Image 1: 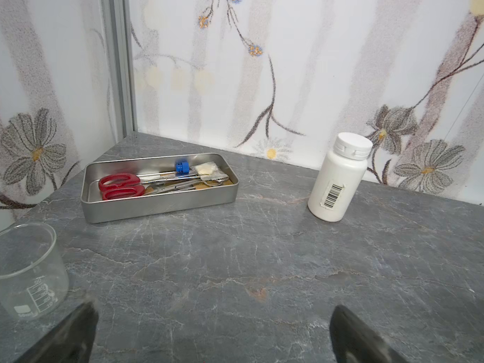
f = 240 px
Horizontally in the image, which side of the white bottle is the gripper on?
Left.
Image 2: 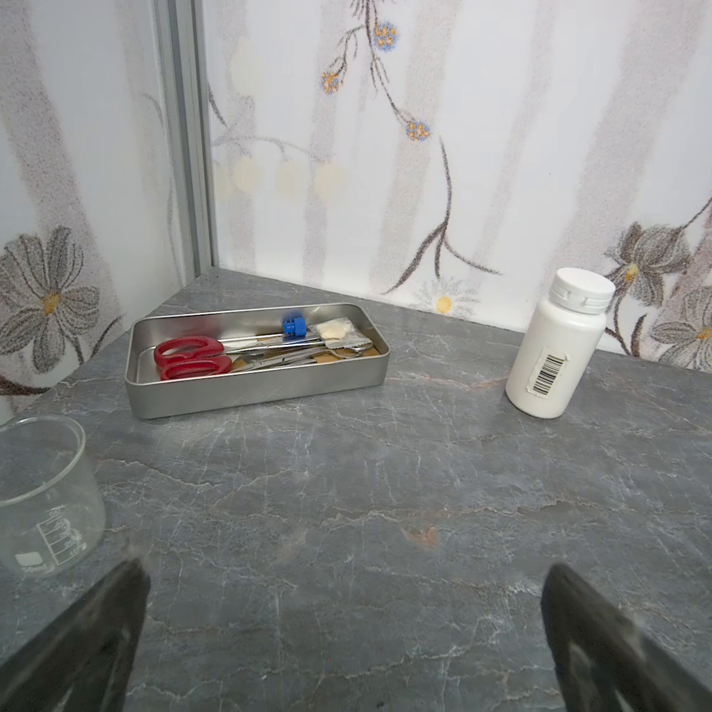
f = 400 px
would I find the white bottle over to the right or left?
Right.
